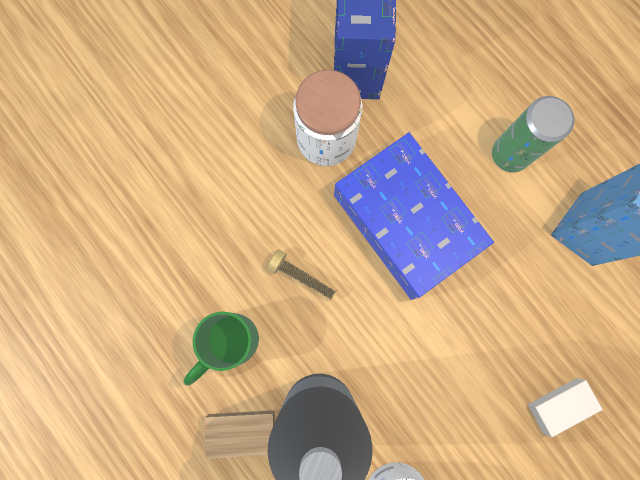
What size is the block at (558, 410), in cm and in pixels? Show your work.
True span ≈ 7.5 cm
Edge pixels: (537, 422), (592, 392)
Apparent span = √((592 - 537)² + (422 - 392)²) = 63 px
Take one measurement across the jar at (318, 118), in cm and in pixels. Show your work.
True span ≈ 7.5 cm
Edge pixels: (294, 118), (360, 118)
Apparent span = 360 - 294 = 66 px
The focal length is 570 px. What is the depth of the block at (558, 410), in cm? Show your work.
Distance = focal length × true span / apparent span = 570 × 7.5 / 63 = 67.9 cm
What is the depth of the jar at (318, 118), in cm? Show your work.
Distance = focal length × true span / apparent span = 570 × 7.5 / 66 = 64.8 cm
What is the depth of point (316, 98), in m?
0.628
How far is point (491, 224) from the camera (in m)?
0.741
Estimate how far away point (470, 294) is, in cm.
72.7
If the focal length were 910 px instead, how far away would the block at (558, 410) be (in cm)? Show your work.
Distance = focal length × true span / apparent span = 910 × 7.5 / 63 = 108.3 cm
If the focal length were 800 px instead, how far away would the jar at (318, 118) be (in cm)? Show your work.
Distance = focal length × true span / apparent span = 800 × 7.5 / 66 = 90.9 cm
